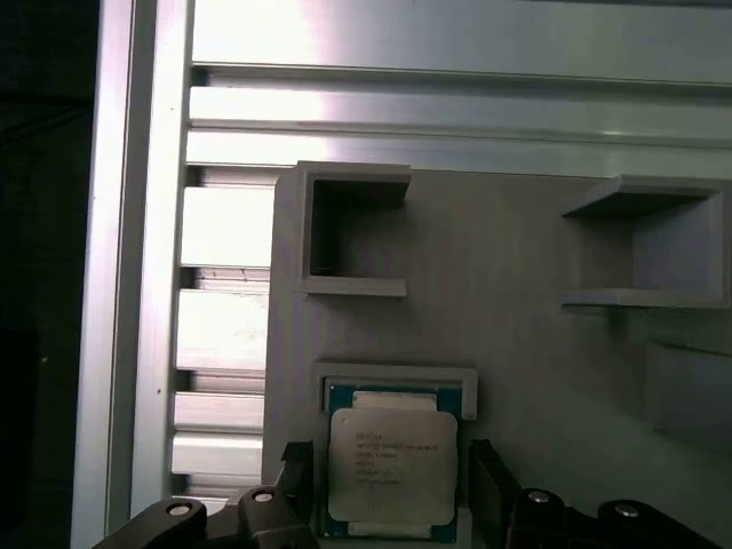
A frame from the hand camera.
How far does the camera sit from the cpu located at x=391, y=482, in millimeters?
I'd say 153 mm.
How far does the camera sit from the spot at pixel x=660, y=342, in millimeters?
I'd say 168 mm.
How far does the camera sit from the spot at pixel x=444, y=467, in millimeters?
I'd say 152 mm.
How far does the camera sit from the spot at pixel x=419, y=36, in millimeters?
I'd say 179 mm.
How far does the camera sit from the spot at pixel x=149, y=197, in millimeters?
I'd say 177 mm.
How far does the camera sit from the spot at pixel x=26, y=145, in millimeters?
I'd say 1027 mm.
